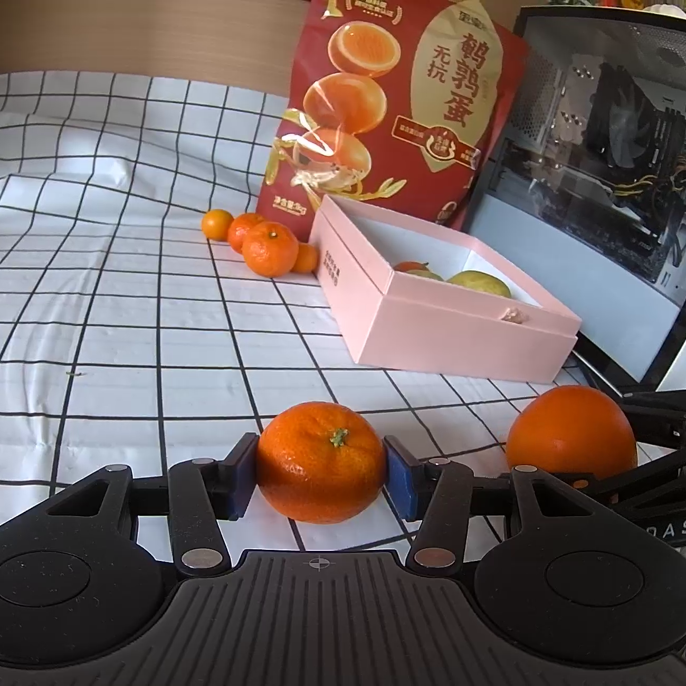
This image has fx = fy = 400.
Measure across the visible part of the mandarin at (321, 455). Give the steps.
True size ≈ 4.4 cm
Endpoints: (321, 401), (321, 524)
Size in pixels = 524 - 401 = 123 px
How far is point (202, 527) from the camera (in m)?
0.07
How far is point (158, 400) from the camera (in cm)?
18.1
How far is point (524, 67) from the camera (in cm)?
35.8
